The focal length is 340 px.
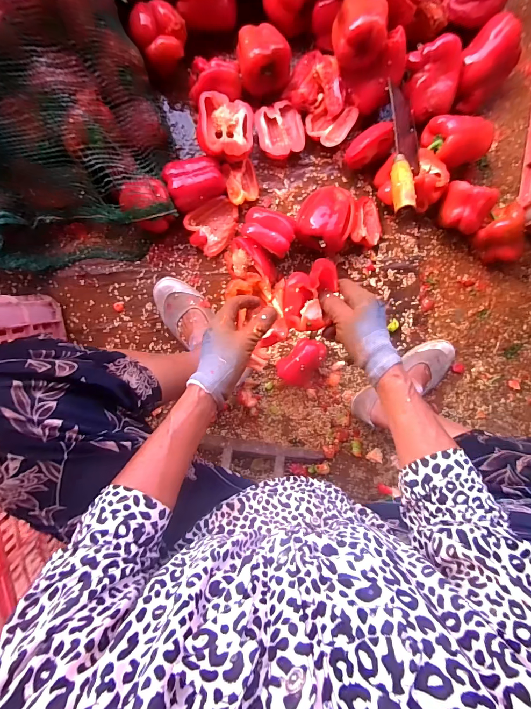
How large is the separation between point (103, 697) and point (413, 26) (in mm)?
894

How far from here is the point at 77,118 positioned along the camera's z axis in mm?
487

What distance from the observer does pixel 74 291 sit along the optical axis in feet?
2.142

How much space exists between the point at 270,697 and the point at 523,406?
802 mm

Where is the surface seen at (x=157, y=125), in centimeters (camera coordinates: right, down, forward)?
(-18.4, -39.0, 57.1)

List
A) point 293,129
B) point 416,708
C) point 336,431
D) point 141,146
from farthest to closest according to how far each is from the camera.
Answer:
point 336,431 → point 293,129 → point 141,146 → point 416,708

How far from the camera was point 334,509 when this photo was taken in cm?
42.8

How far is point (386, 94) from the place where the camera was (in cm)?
58.2

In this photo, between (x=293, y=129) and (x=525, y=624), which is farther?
(x=293, y=129)

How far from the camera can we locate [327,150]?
633mm

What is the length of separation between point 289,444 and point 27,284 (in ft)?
2.021

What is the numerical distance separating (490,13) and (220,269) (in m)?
0.642

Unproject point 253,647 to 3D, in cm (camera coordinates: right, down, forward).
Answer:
(-0.7, 16.1, 18.4)

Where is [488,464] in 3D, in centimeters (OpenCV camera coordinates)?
(31.0, 15.2, 46.5)

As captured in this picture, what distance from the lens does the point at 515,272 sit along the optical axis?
69.8cm

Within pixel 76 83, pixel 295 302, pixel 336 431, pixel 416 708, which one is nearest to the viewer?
pixel 416 708

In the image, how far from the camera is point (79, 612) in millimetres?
237

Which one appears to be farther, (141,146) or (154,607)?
(141,146)

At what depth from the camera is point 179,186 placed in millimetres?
579

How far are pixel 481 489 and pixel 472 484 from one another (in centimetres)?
1.1

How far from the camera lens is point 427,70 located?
0.578 meters

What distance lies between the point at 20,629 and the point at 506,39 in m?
0.974

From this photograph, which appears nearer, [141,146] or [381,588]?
[381,588]
